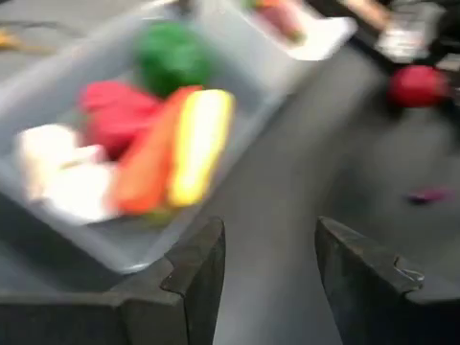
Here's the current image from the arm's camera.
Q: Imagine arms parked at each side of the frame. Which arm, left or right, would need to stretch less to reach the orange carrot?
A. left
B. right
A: A.
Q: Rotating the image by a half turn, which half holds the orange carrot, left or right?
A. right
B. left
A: A.
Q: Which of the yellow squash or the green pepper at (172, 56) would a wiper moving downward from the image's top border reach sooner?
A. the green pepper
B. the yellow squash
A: A.
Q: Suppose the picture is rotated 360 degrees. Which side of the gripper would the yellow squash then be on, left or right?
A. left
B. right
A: A.
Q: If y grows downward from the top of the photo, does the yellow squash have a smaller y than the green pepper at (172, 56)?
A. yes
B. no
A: B.
